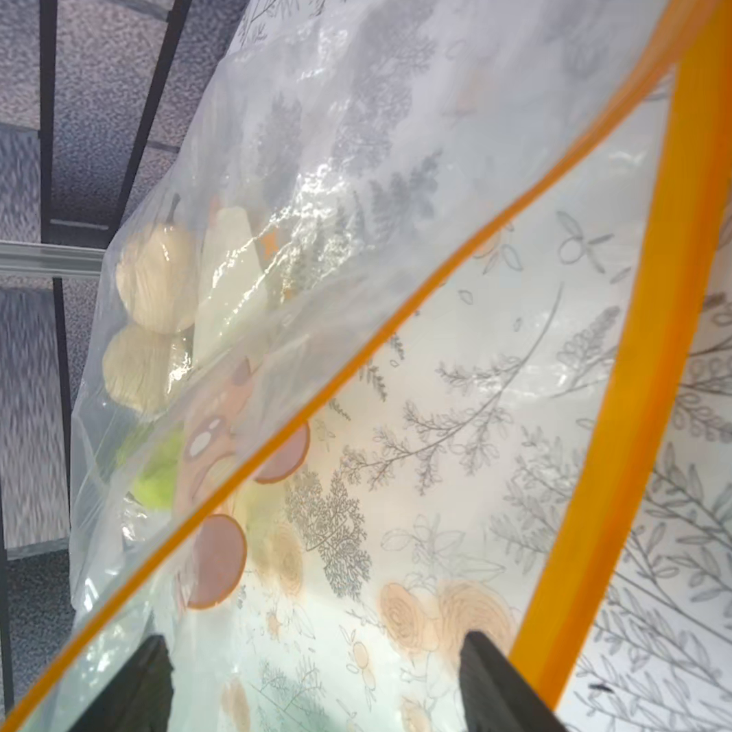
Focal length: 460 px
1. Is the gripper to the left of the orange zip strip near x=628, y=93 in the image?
yes
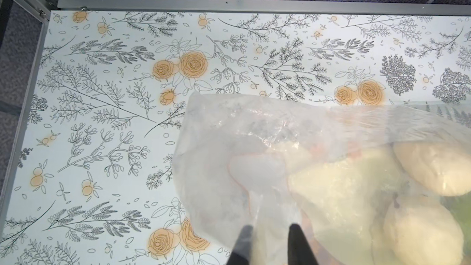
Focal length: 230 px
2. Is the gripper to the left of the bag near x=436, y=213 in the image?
yes
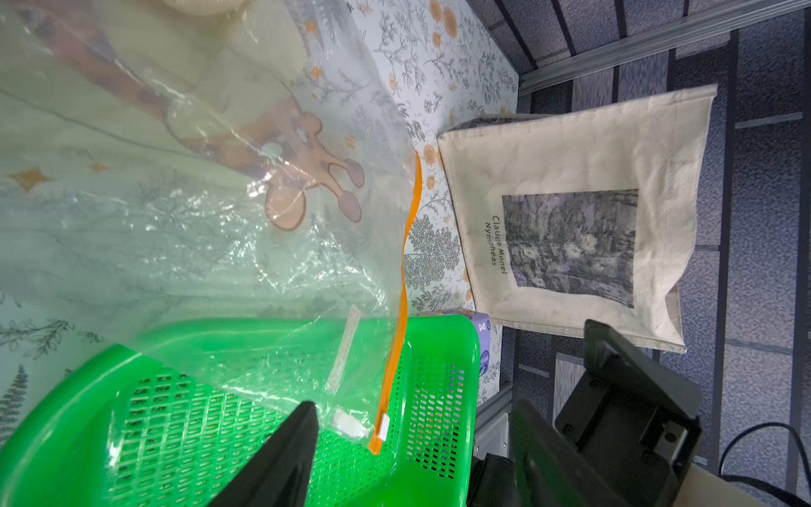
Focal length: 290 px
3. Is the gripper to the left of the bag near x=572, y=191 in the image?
yes
